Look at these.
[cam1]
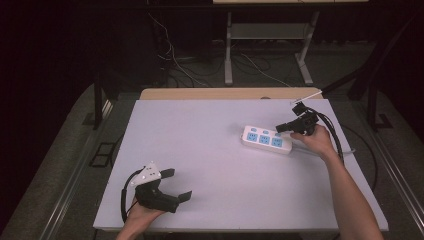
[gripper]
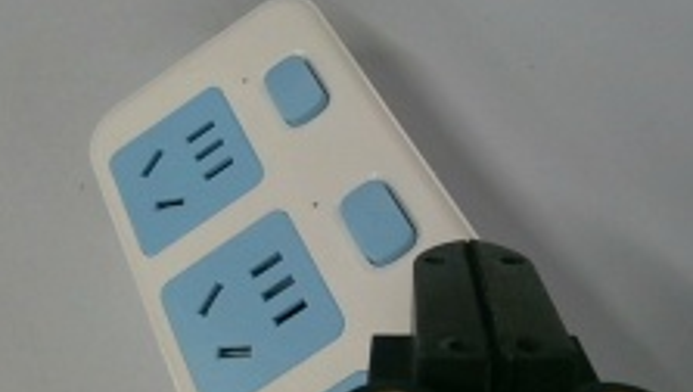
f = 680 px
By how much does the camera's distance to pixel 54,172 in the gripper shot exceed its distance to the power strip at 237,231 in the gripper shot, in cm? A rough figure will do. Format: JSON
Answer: {"answer_cm": 7}
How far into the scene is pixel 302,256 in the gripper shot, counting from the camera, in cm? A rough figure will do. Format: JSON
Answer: {"answer_cm": 14}
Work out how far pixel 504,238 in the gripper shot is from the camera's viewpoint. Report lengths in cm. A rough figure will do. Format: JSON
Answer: {"answer_cm": 16}
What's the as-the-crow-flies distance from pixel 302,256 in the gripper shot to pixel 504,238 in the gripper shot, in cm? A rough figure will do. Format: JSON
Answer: {"answer_cm": 5}
